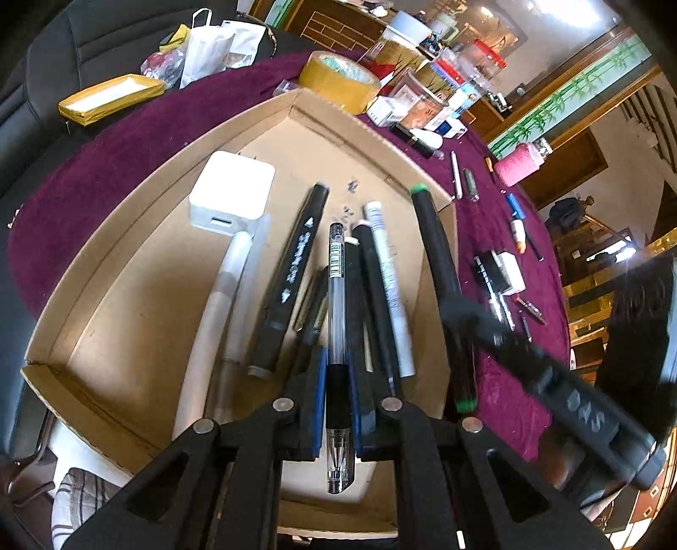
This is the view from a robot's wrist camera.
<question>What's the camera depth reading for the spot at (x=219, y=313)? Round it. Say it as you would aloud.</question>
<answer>Five inches.</answer>
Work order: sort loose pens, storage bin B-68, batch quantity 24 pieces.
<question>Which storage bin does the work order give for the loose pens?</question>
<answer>Bin B-68</answer>
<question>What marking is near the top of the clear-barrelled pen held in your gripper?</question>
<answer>It has a label with a barcode on it.</answer>
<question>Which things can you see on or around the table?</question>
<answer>I can see a cardboard box holding pens, markers and a white charger, with a roll of tape, jars, a pink bottle and more pens on a cloth.</answer>
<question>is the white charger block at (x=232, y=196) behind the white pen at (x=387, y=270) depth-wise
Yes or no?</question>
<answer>No.</answer>
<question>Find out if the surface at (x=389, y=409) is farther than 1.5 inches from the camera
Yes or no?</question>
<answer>Yes.</answer>
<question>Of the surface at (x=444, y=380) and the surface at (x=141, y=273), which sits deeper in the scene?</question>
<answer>The surface at (x=444, y=380).</answer>
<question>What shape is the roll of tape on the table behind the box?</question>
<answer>Round, like a ring</answer>
